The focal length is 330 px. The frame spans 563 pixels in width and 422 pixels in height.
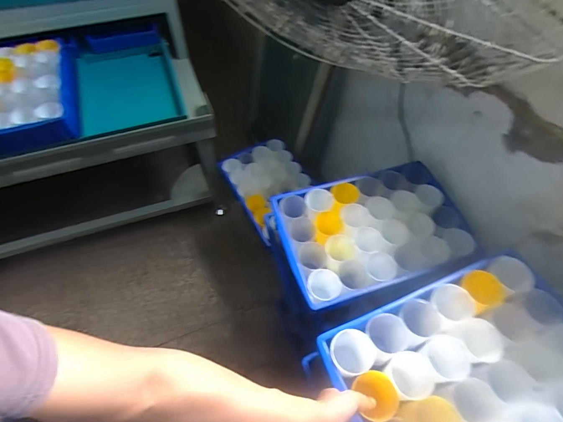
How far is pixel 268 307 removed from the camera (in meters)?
1.306

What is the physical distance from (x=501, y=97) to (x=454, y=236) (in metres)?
0.292

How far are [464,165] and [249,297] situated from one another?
0.930 metres

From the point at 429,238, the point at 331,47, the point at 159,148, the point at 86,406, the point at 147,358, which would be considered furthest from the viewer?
the point at 159,148

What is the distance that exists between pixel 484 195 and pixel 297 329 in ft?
2.720

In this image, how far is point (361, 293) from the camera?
0.654 meters

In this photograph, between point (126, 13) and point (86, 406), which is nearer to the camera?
point (86, 406)

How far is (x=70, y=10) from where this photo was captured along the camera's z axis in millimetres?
1101

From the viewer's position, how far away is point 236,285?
4.511 ft

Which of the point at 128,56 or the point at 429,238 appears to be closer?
the point at 429,238

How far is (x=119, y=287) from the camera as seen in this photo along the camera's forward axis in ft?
4.418

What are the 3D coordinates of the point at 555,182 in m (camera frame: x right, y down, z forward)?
(0.483, -0.051, 0.574)

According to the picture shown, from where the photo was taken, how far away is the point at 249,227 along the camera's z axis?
4.650 ft

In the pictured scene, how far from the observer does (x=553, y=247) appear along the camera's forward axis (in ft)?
1.993

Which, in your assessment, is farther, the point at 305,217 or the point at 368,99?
the point at 368,99

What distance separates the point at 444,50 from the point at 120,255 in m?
1.441

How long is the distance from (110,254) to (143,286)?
0.762ft

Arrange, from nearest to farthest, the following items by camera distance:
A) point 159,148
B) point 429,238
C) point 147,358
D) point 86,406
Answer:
point 86,406
point 147,358
point 429,238
point 159,148

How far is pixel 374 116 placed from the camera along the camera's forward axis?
1.071m

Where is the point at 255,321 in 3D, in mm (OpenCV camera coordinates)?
(-105, 445, 1309)

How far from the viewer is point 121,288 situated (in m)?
1.347

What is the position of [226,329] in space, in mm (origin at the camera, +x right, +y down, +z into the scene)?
(-221, 479, 1318)

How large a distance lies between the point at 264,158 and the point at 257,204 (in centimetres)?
20.8
